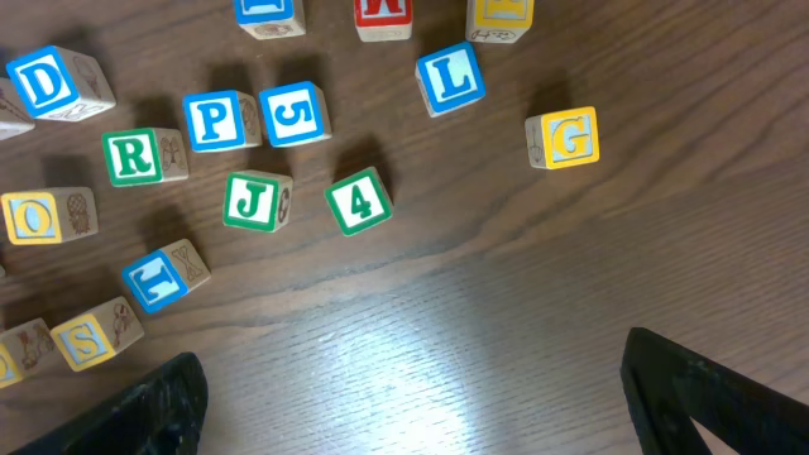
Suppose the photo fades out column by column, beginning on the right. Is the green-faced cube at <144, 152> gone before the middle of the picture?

no

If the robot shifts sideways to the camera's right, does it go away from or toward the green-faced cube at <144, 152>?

away from

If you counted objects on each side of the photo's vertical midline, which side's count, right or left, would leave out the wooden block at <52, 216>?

right

